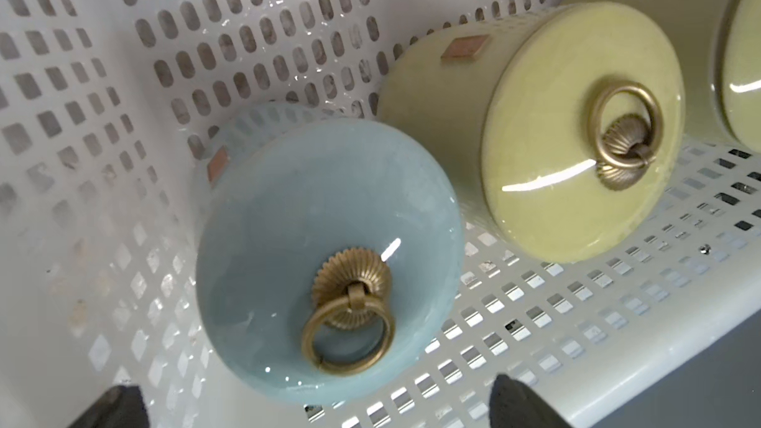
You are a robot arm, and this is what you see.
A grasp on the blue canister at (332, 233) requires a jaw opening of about 0.074 m.
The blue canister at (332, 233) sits 0.106 m from the camera.
